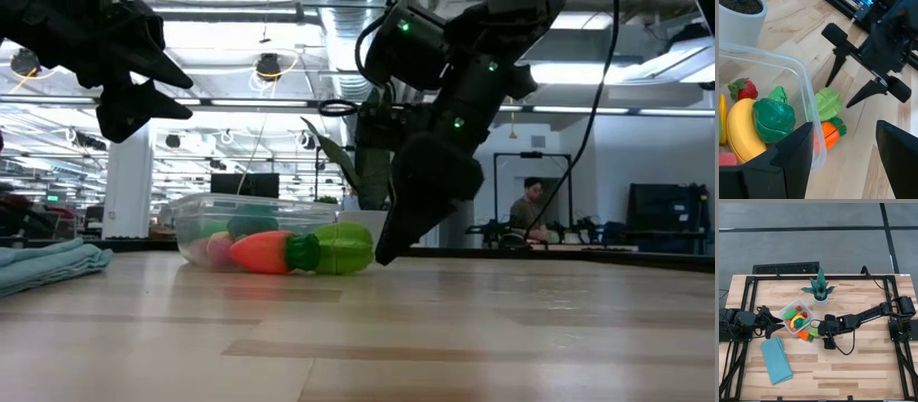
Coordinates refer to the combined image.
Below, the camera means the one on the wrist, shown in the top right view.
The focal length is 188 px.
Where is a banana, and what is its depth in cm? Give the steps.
Location: (744, 129)
Edges: (727, 135), (754, 128)
Span in pixels = sqrt((754 - 727)**2 + (135 - 128)**2) = 28 px
True span ~ 3.1 cm
Distance = focal length * true span / span in pixels = 188 * 3.1 / 28 = 20.8 cm
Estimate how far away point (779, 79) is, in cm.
31.9
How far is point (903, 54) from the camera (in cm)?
27.5
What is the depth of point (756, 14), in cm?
28.8
